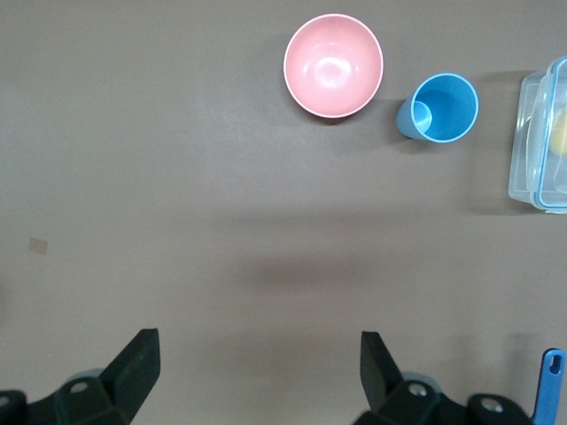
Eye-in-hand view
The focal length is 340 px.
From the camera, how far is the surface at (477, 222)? 54.7 cm.
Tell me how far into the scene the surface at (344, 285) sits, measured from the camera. 56.4 cm.
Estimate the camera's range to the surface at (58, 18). 50.9 cm.
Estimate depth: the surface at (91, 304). 57.5 cm.
